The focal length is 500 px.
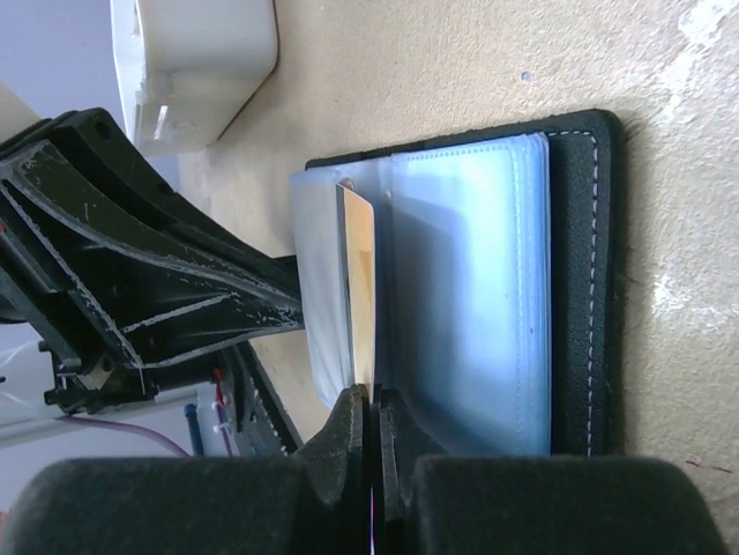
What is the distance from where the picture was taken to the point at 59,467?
0.111 feet

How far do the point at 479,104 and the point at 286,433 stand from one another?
0.30 metres

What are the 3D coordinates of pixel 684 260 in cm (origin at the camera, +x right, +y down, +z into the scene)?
(5.0, -0.3, 7.8)

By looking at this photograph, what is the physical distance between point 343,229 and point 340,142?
50mm

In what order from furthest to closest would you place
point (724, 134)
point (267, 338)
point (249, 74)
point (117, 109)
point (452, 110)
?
1. point (117, 109)
2. point (267, 338)
3. point (249, 74)
4. point (452, 110)
5. point (724, 134)

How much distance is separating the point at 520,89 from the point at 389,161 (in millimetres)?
48

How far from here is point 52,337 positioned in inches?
8.03

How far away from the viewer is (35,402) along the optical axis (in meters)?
0.43

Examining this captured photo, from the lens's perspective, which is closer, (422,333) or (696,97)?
(696,97)

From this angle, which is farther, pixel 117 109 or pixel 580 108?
pixel 117 109

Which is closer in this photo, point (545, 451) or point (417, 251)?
point (545, 451)

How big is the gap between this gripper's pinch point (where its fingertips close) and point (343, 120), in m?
0.09

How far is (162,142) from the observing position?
368 millimetres

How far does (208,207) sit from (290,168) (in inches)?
11.13

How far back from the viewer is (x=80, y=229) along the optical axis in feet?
0.59

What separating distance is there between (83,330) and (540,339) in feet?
0.63

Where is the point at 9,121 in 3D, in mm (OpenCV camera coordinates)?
(-139, -60, 196)

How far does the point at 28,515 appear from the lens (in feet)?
0.10

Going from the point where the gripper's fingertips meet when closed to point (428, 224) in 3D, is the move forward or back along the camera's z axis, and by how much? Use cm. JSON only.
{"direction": "back", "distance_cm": 1.9}

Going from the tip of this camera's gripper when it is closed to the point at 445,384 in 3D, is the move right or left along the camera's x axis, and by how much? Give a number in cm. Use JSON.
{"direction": "right", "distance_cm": 1.8}

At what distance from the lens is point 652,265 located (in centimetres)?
8.3

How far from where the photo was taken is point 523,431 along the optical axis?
4.07 inches

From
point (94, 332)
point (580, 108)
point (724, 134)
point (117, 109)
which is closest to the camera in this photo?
point (724, 134)

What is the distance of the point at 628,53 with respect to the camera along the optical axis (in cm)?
8.2

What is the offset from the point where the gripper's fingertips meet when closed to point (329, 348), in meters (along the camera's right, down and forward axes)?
(-0.016, -0.002, 0.038)

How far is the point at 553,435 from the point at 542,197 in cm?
4.8

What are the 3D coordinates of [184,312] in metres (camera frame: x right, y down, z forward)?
(-0.077, 0.015, 0.210)
